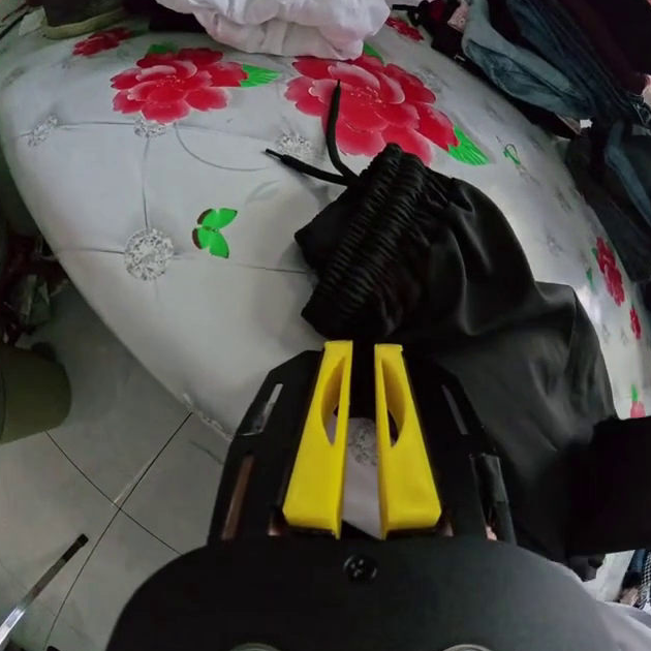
Along the camera's viewing axis, point <360, 437> is 178 mm out.
Of point <165, 162> and point <523, 226>, the one in front from the camera's view is point <165, 162>.
In this image, the depth of point <373, 154> is roughly 236 mm.
